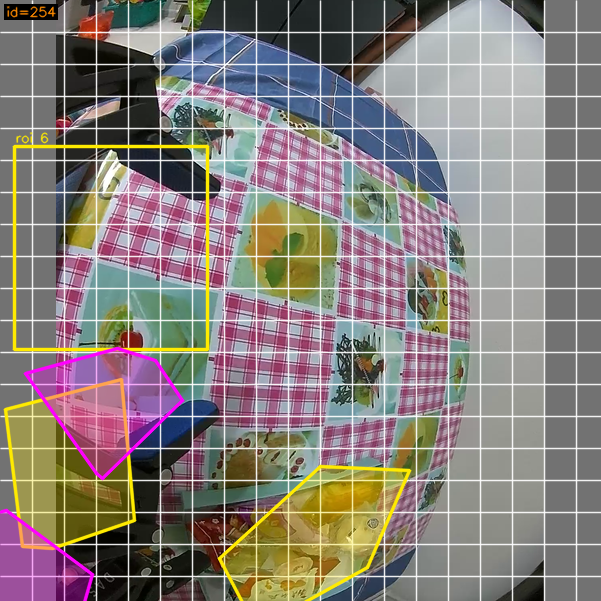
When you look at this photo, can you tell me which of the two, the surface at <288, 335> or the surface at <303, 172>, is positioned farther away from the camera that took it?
the surface at <303, 172>
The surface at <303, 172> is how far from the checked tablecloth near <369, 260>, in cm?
14.6 centimetres
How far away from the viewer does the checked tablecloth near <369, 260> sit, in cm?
31.9 centimetres
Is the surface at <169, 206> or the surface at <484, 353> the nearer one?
the surface at <169, 206>
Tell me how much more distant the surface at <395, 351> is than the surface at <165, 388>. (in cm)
13.8 centimetres
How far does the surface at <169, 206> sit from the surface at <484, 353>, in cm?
55.9 centimetres
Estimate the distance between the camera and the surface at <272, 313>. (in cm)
23.9 centimetres
